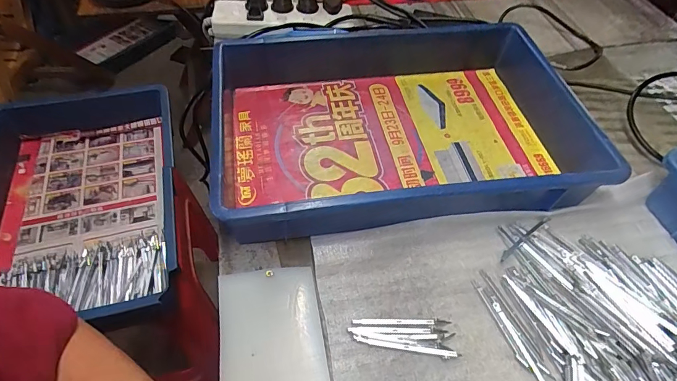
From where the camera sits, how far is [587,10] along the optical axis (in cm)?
71.8

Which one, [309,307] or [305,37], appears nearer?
[309,307]

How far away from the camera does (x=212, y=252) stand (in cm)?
104.6

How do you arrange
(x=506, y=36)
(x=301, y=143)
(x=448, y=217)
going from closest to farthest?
(x=448, y=217) → (x=301, y=143) → (x=506, y=36)

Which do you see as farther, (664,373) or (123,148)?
(123,148)

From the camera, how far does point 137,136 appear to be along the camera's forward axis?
2.342 feet

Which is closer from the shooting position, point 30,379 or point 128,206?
point 30,379

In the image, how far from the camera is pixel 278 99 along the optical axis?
56.0 centimetres

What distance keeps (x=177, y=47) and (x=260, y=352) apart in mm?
1399

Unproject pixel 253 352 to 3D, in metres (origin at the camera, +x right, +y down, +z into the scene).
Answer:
(-0.075, 0.143, 0.351)

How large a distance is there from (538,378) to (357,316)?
0.553 feet

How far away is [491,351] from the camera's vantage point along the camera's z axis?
14.86 inches

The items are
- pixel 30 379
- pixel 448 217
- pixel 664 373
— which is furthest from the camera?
pixel 448 217

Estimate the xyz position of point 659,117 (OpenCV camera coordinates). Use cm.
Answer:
(43.9, -9.9, 57.1)

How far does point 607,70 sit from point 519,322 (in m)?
0.432

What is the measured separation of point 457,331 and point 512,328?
0.171 ft

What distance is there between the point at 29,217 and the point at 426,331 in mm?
600

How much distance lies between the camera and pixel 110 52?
4.712 ft

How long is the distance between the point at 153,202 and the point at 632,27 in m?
0.829

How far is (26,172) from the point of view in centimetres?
64.3

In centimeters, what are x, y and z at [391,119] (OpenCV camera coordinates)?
(7.0, -9.5, 54.6)

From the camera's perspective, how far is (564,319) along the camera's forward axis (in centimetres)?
39.1

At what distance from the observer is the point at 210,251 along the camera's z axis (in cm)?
103.8
